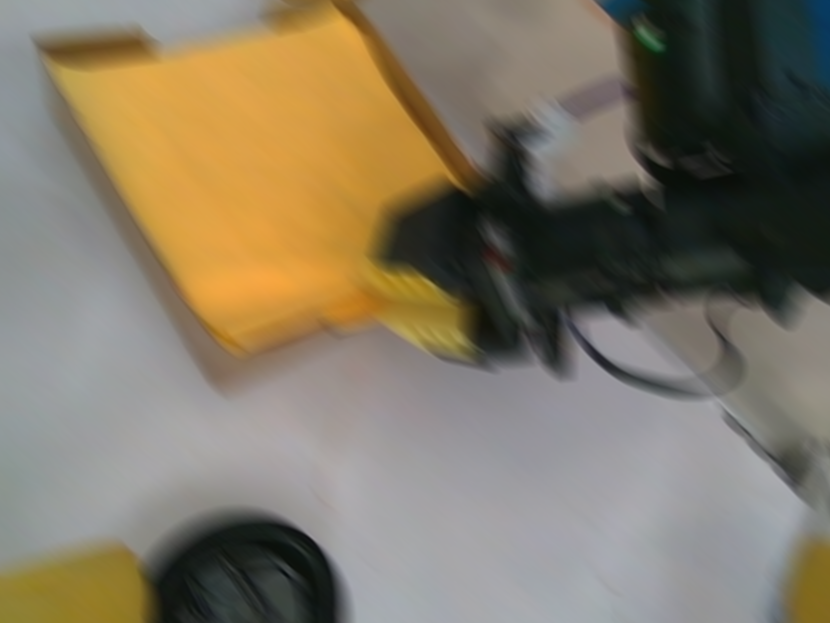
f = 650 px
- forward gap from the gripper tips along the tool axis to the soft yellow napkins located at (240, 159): 32.3 cm.
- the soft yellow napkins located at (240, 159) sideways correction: Left: 13.3 cm.
